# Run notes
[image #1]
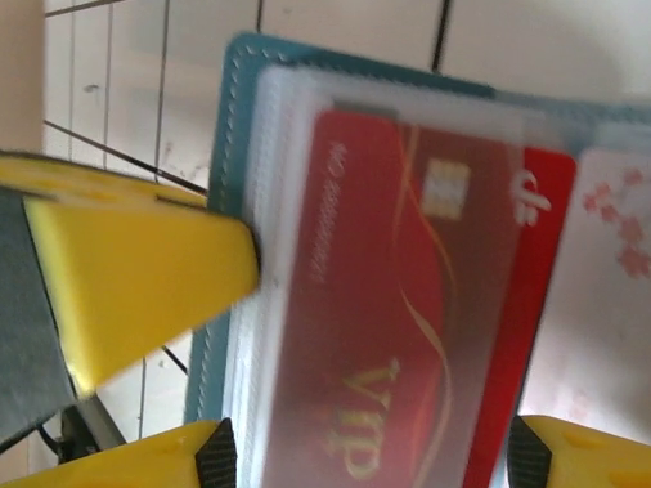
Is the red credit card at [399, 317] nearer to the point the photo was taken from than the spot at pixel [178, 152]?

yes

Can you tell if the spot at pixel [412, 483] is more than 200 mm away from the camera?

no

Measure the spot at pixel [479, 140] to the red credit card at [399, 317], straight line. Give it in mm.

39 mm

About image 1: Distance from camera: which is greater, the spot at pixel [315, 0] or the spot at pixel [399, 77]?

the spot at pixel [315, 0]

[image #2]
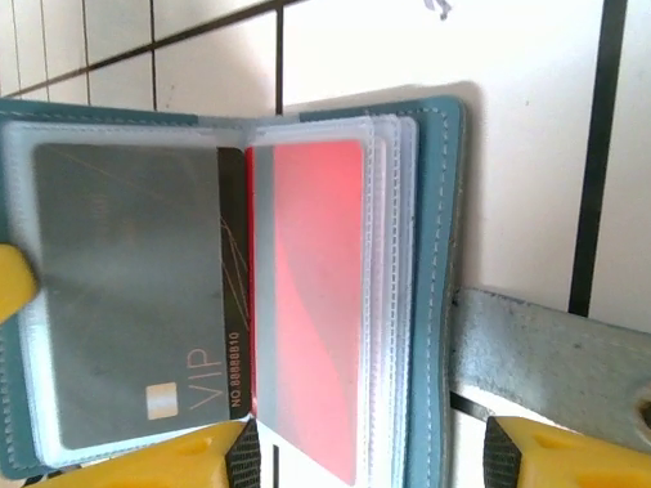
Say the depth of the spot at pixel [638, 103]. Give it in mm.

81 mm

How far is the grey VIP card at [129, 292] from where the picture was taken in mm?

150 mm

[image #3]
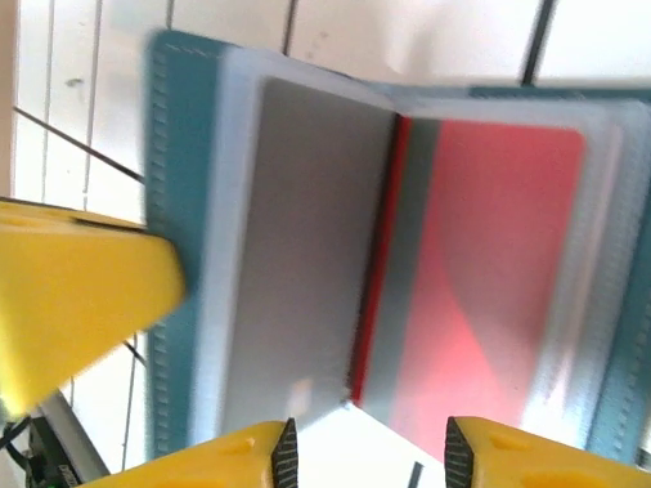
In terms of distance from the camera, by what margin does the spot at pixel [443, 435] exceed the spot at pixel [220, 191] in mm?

33 mm

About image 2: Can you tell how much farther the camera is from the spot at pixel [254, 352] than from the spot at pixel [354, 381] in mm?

39 mm

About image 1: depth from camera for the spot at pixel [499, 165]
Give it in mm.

101 mm

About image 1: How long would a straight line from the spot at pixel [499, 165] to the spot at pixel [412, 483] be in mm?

74 mm

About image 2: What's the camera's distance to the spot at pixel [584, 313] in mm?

91 mm

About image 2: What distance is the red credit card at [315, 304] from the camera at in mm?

134 mm

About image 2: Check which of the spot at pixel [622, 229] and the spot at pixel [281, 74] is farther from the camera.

the spot at pixel [281, 74]

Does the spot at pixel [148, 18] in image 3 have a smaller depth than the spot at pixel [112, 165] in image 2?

no

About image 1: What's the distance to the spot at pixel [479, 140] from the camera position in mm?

99 mm

